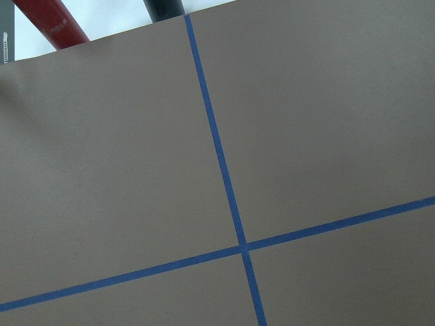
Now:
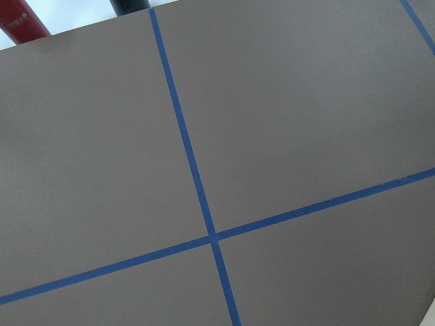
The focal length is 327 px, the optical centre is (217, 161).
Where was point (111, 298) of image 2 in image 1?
[142, 302]
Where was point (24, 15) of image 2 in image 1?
[64, 21]
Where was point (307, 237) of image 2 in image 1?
[340, 252]
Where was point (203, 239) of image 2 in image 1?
[234, 248]
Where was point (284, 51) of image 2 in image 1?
[320, 58]
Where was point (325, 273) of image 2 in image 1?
[358, 290]
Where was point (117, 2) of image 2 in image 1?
[152, 7]
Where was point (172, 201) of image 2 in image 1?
[203, 208]
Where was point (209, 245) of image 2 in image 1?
[239, 255]
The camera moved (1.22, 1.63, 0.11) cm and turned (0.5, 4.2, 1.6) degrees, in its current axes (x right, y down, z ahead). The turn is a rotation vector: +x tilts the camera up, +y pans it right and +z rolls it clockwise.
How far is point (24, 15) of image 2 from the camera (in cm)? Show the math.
In image 1: (64, 21)
Lens distortion: small
Without the rotation = (64, 21) rotated by (-0.5, -4.2, -1.6) degrees = (30, 24)
Disparity in y = 24 − 15 = 9 px, too small to triangulate
Depth by eye ≈ 55.9 cm
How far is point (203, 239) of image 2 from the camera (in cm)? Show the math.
In image 1: (234, 248)
Lens distortion: small
Without the rotation = (234, 248) rotated by (-0.5, -4.2, -1.6) degrees = (212, 251)
Disparity in y = 251 − 239 = 12 px
Pixels from centre = 251 − 161 = 90 px
Depth = (focal length × move down − pixels from centre × move ahead) / disparity = (327 × 1.63 − 90 × 0.11) / 12 = (533.01 − 9.9) / 12 = 523.11 / 12 = 43.6 cm
